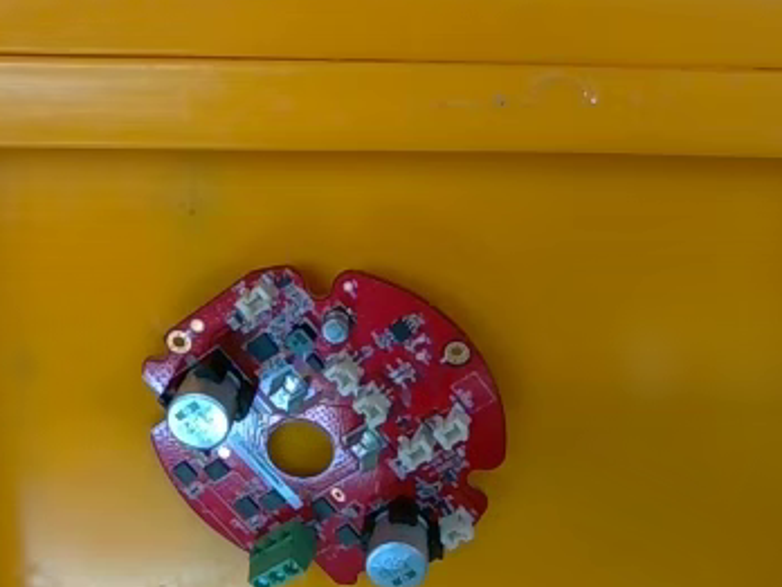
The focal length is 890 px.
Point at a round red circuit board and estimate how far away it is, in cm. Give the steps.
Location: (326, 423)
Edge pixels: (221, 292), (439, 556)
Span in the image = √((439 - 221)² + (556 - 292)²) = 342 px
Actual span ≈ 9.0 cm
Distance from the camera = focal length × actual span / span in the image = 890 × 9.0 / 342 = 23.4 cm
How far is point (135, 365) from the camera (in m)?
0.231
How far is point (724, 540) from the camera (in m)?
0.253
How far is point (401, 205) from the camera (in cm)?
21.9
